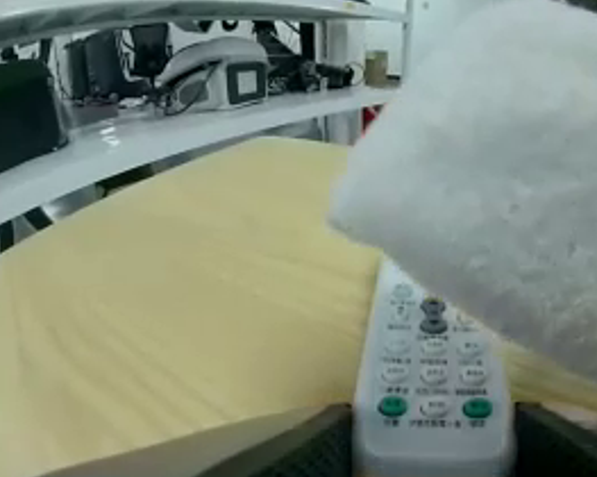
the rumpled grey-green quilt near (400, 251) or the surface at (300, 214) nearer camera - No rumpled grey-green quilt in this image.
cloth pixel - (577, 235)
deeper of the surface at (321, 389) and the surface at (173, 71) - The surface at (173, 71).
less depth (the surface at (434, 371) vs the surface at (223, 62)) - The surface at (434, 371).
